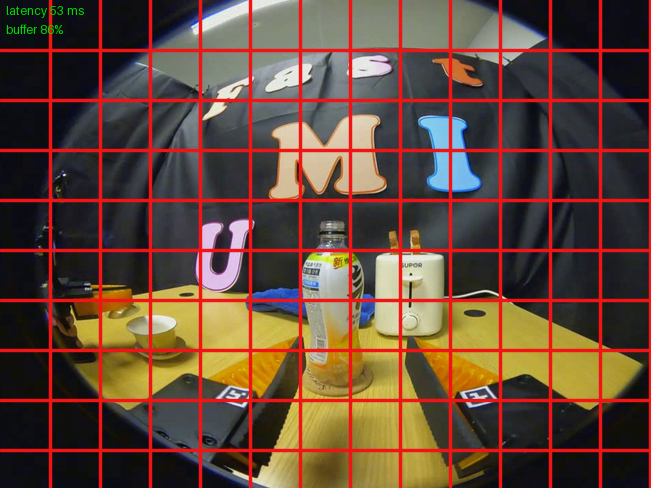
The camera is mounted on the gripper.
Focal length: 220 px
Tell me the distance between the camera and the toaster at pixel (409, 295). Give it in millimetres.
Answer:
Roughly 341 millimeters
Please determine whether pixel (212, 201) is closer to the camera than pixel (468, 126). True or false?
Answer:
False
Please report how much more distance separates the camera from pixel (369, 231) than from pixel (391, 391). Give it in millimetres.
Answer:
Roughly 443 millimeters
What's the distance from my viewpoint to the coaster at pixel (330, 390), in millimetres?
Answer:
Roughly 201 millimeters
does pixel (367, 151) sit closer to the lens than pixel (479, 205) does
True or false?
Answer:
False
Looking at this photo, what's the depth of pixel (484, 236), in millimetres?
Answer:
Roughly 502 millimeters
